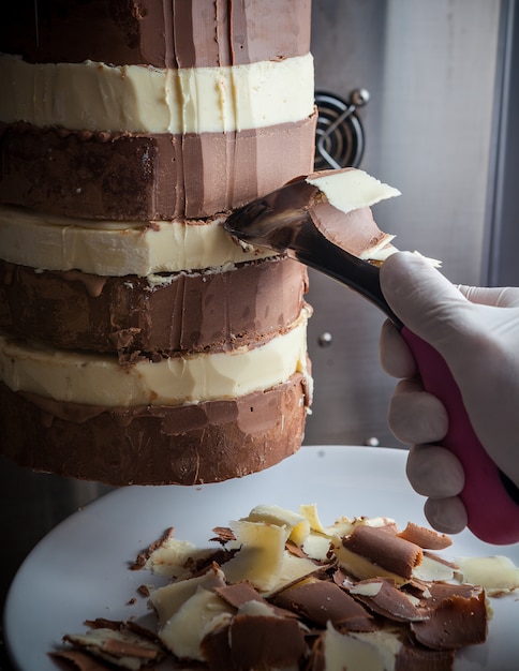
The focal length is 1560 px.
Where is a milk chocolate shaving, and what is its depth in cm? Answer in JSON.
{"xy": [325, 606], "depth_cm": 80.1}
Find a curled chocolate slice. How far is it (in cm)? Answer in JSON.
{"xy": [383, 550], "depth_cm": 84.3}
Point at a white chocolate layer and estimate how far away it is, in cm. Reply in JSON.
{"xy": [352, 189], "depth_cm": 77.7}
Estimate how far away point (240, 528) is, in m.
0.85
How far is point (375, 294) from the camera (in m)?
0.78
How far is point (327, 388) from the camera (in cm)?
100.1
